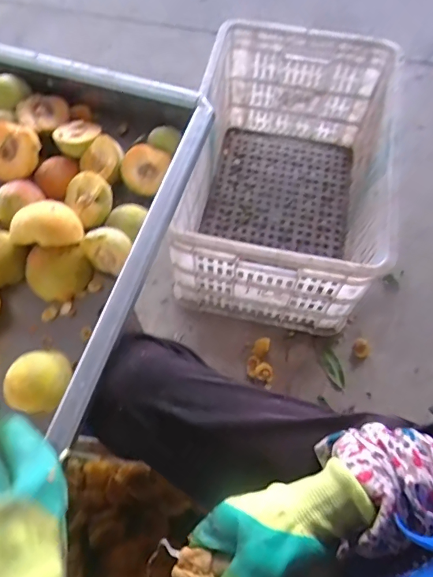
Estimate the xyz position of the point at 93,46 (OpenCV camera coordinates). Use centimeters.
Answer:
(-36.2, -71.4, 128.7)

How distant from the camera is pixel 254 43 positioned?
90.0cm

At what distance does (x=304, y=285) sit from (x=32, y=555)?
554 millimetres

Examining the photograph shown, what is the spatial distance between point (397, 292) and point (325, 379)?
0.281m

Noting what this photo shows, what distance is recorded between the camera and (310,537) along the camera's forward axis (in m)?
0.306

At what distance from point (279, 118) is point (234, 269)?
54.4 cm

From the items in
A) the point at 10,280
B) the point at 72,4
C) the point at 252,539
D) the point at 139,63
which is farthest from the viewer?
the point at 72,4

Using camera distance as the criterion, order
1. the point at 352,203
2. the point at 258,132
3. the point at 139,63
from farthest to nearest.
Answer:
the point at 139,63 > the point at 258,132 > the point at 352,203

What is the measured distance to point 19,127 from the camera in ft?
1.690

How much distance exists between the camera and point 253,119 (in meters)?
1.079

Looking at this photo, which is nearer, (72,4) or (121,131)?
(121,131)

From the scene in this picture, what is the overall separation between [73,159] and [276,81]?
1.998 ft

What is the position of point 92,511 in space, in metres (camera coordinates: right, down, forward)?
(-0.154, 0.276, 0.540)

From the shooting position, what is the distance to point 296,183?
40.04 inches

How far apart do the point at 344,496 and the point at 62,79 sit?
1.790 ft

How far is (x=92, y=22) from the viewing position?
1.327 meters

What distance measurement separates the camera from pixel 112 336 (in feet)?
1.266

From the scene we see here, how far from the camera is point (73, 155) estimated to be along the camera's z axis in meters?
0.518

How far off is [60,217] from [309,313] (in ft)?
1.685

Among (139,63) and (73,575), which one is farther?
(139,63)

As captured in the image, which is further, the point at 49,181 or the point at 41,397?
the point at 49,181

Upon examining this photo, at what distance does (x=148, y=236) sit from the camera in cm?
43.6

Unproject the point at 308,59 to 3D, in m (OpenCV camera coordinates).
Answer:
(0.195, -0.487, 0.929)
